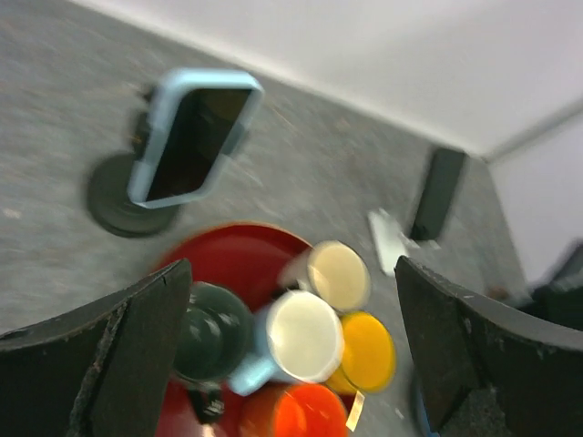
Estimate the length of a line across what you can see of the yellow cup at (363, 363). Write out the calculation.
Actual size ≈ 8.3 cm
Edge pixels: (357, 391), (375, 319)
Size in the image = √((375 - 357)² + (391 - 319)²) = 74 px
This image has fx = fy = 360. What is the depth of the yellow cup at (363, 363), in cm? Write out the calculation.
Distance from the camera = focal length · actual size / size in the image = 360 · 8.3 / 74 = 40.4 cm
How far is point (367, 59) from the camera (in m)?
0.66
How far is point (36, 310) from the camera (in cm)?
33.8
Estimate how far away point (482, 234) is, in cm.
79.5
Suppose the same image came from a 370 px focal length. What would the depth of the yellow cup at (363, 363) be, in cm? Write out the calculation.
Distance from the camera = focal length · actual size / size in the image = 370 · 8.3 / 74 = 41.5 cm
